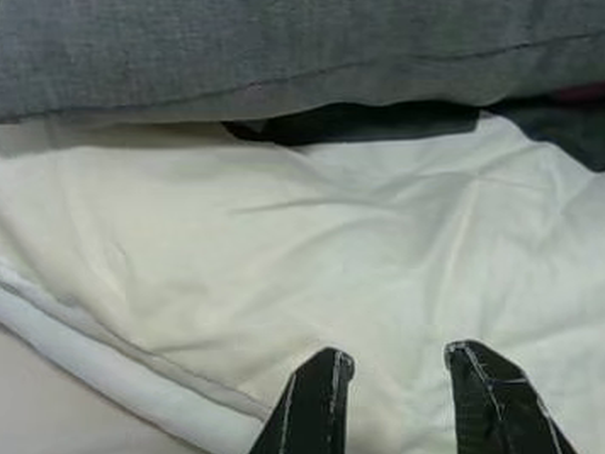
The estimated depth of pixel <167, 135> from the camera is 22.4 cm.
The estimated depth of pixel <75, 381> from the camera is 25.2 cm.
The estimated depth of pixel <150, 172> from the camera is 21.8 cm.
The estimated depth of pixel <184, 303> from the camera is 20.6 cm.
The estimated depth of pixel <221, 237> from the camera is 21.2 cm.
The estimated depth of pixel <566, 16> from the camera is 19.7 cm.
